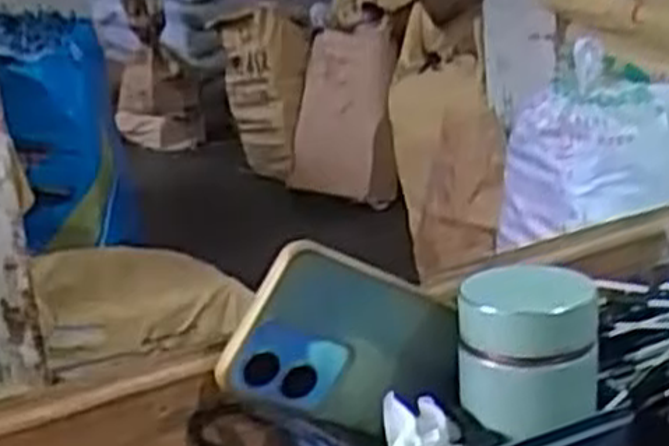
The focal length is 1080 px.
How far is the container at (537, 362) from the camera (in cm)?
50.0
